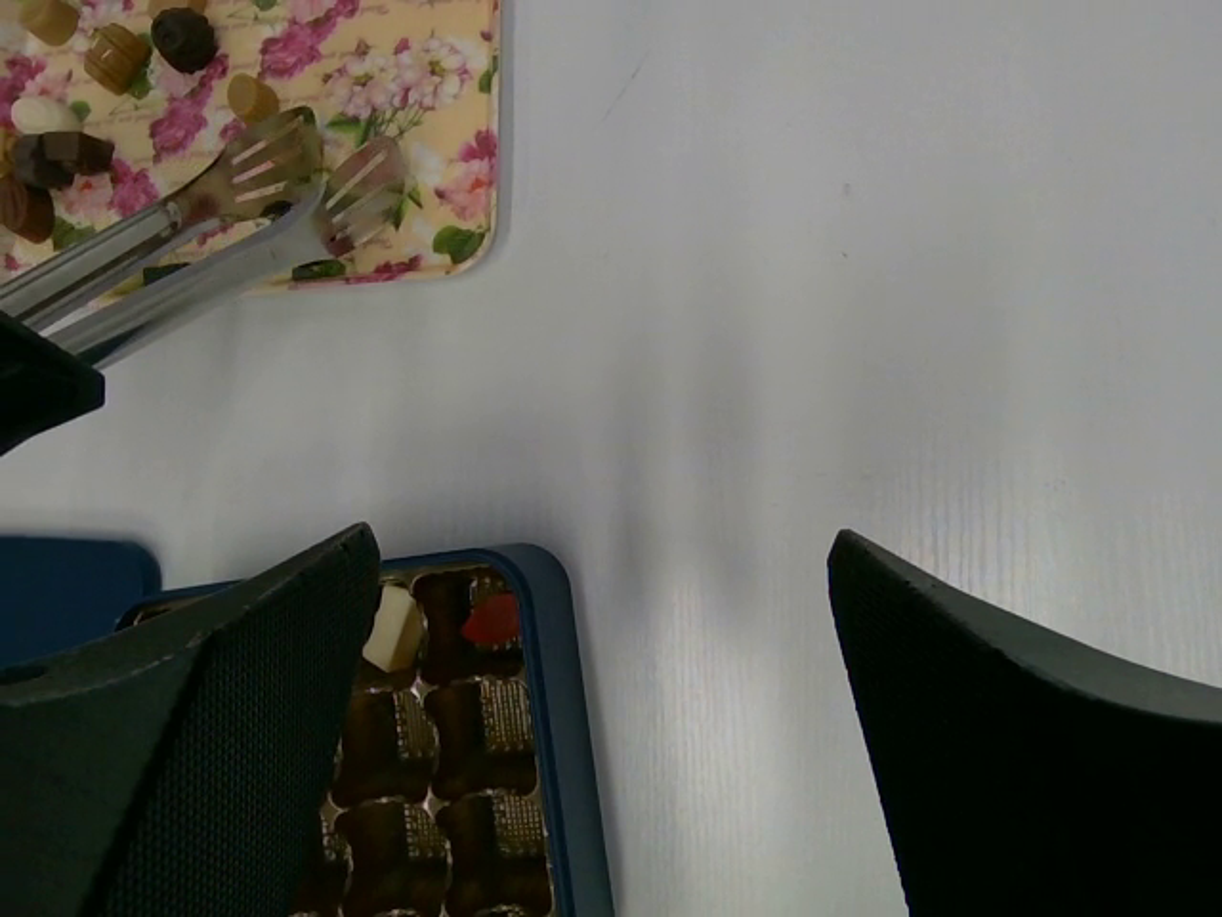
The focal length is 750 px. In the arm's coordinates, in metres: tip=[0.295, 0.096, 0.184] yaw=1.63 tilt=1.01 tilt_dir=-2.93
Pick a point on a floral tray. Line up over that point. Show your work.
Floral tray: pixel (396, 67)
Going straight down, the gripper lands at: (702, 549)
Offset right in the picture ~ -0.144 m
Offset up in the picture ~ 0.229 m
Picture right, in the arm's axes = (cos(yaw), sin(yaw)) = (cos(1.63), sin(1.63)) = (-0.059, 0.998)
Picture up, in the arm's axes = (-sin(yaw), cos(yaw)) = (-0.998, -0.059)
Move = offset right * picture right + offset up * picture up = -0.144 * (-0.059, 0.998) + 0.229 * (-0.998, -0.059) = (-0.220, -0.157) m
Goal = tip + move = (0.295, 0.096) + (-0.220, -0.157) = (0.075, -0.061) m
Length of the move = sqrt((-0.220)**2 + (-0.157)**2) = 0.270 m
Lined up to begin with (within 0.02 m)? 0.270 >= 0.02, so no
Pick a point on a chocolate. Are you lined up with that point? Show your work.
Chocolate: pixel (27, 211)
Going straight down, the gripper lands at: (702, 549)
Offset right in the picture ~ -0.346 m
Offset up in the picture ~ 0.171 m
Picture right, in the arm's axes = (cos(yaw), sin(yaw)) = (cos(1.63), sin(1.63)) = (-0.059, 0.998)
Picture up, in the arm's axes = (-sin(yaw), cos(yaw)) = (-0.998, -0.059)
Move = offset right * picture right + offset up * picture up = -0.346 * (-0.059, 0.998) + 0.171 * (-0.998, -0.059) = (-0.150, -0.355) m
Goal = tip + move = (0.295, 0.096) + (-0.150, -0.355) = (0.145, -0.259) m
Length of the move = sqrt((-0.150)**2 + (-0.355)**2) = 0.385 m
Lined up (within 0.02 m)? 0.385 >= 0.02, so no
